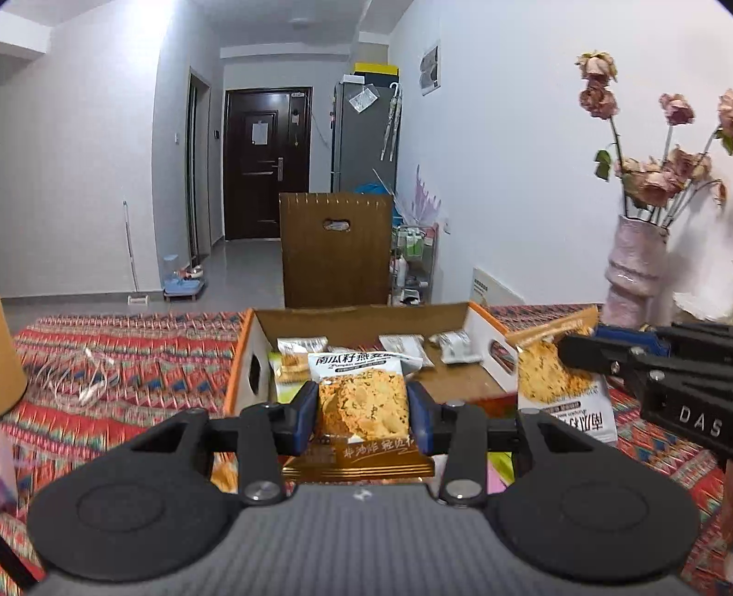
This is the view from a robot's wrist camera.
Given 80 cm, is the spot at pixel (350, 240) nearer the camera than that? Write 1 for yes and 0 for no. 0
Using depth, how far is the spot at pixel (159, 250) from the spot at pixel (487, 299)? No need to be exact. 242 cm.
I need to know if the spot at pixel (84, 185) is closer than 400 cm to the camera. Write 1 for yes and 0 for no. 1
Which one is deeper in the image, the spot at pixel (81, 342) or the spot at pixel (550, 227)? The spot at pixel (550, 227).
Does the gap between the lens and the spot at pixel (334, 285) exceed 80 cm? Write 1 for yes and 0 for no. 1
